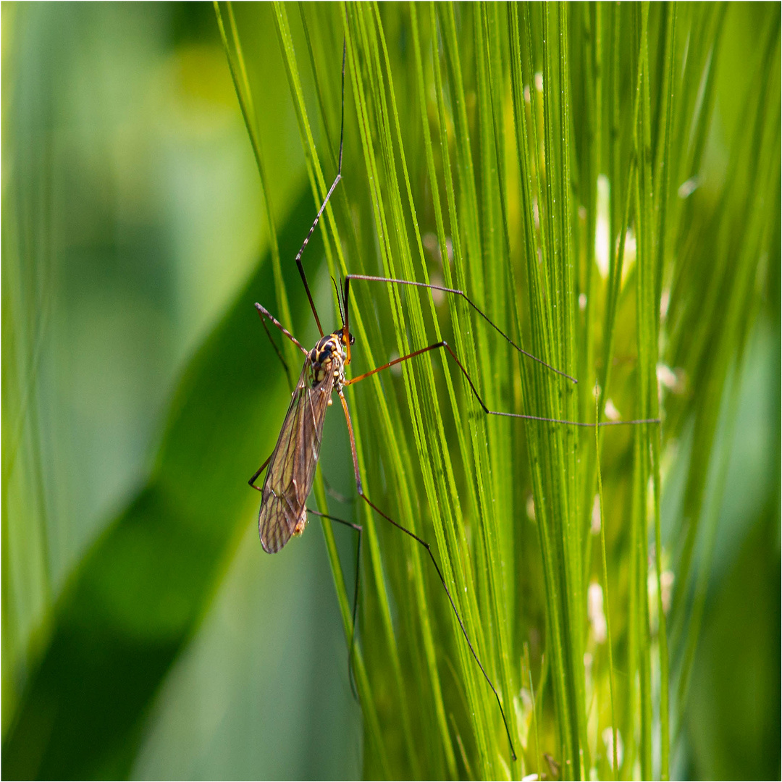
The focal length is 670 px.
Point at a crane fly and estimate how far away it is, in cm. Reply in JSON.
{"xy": [314, 405], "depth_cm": 4.8}
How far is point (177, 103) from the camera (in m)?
0.052
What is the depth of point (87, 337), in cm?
5.3
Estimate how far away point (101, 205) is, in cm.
5.4
